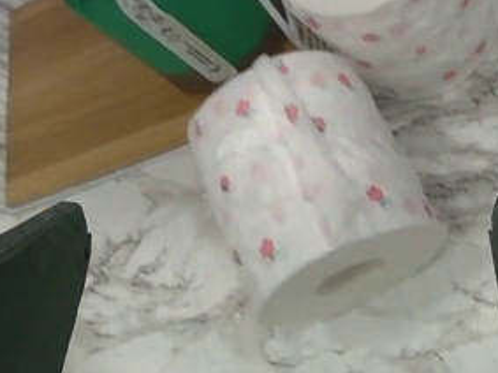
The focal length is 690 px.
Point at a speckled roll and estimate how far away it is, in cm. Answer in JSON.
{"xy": [310, 185], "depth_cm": 33.6}
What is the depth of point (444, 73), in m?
0.417
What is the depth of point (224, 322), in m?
0.448
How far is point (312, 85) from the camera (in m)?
0.369
